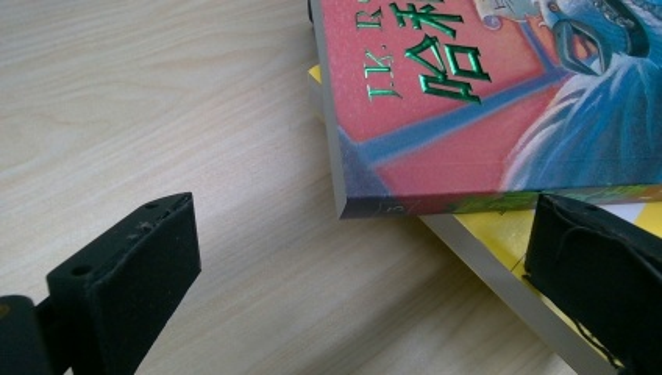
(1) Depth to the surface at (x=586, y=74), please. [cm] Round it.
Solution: around 10 centimeters
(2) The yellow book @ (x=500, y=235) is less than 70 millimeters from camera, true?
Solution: no
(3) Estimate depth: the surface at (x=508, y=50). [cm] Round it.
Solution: around 10 centimeters
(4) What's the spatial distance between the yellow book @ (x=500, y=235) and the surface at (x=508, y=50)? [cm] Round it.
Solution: around 5 centimeters
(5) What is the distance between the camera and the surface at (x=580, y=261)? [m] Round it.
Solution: around 0.07 meters
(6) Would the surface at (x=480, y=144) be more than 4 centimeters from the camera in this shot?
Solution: yes
